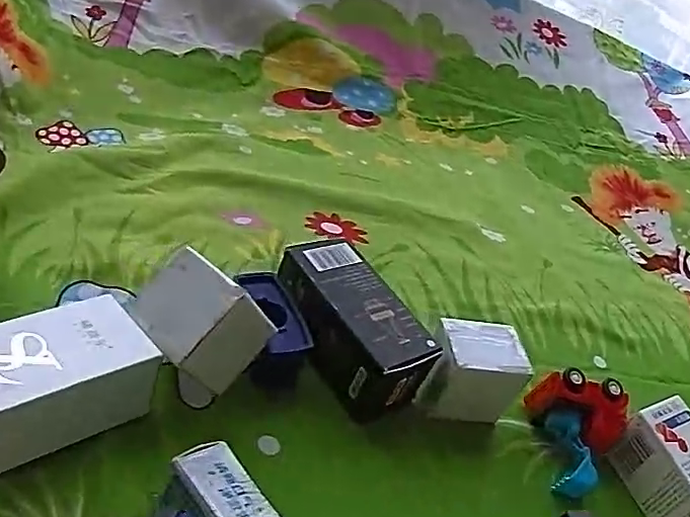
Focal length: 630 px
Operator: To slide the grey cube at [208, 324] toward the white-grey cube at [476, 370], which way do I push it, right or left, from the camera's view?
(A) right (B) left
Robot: A
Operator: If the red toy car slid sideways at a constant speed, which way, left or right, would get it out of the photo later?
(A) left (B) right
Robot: A
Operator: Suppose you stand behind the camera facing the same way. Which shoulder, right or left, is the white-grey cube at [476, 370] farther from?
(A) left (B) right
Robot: A
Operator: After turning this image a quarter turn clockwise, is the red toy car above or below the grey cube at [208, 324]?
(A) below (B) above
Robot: A
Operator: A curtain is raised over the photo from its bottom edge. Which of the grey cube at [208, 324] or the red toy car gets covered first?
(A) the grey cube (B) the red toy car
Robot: B
